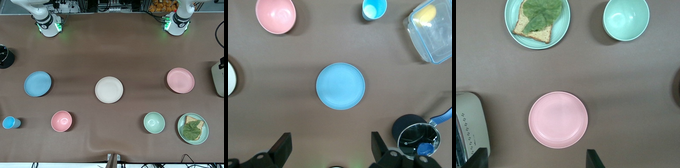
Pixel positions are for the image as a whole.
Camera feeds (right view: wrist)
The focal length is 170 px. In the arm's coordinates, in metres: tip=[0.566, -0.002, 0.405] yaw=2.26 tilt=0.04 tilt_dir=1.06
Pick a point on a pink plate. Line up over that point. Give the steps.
Pink plate: pixel (558, 120)
Spot straight below the gripper: (543, 99)
Error right in the image ≈ 0.049 m
Error up in the image ≈ -0.076 m
Image right, in the arm's axes = (cos(yaw), sin(yaw)) = (cos(2.26), sin(2.26)) = (-0.636, 0.772)
Image up, in the arm's axes = (-sin(yaw), cos(yaw)) = (-0.772, -0.636)
Move = error right · image right + error up · image up = 0.049 · (-0.636, 0.772) + (-0.076) · (-0.772, -0.636) = (0.028, 0.086) m
New position = tip + move = (0.566, -0.002) + (0.028, 0.086) = (0.594, 0.084) m
Length of the move = √(0.028² + 0.086²) = 0.090 m
Already lined up (within 0.02 m)? 0.090 ≥ 0.02, so no
